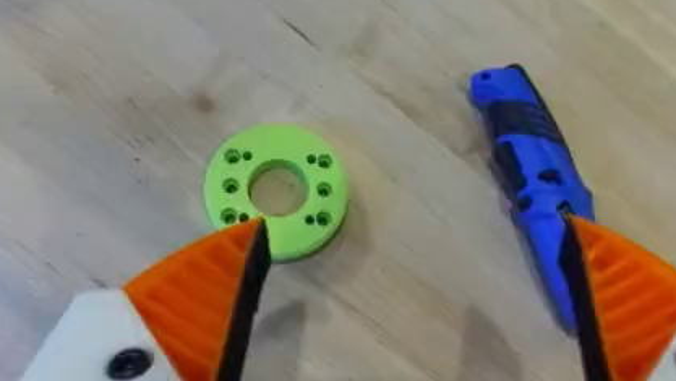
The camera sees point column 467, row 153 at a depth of 430 mm.
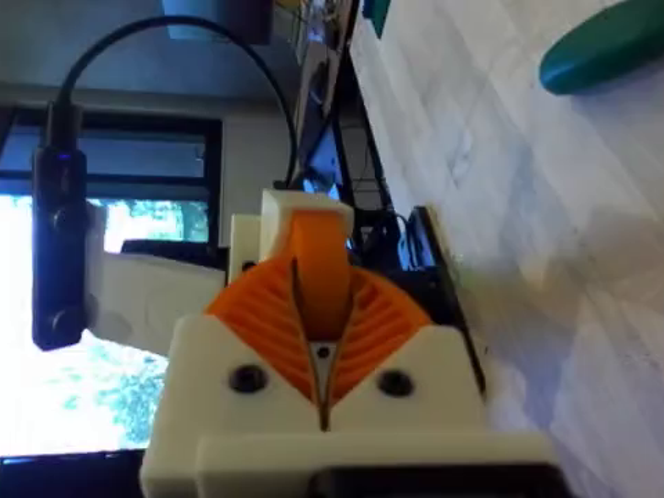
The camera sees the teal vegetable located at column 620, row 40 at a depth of 232 mm.
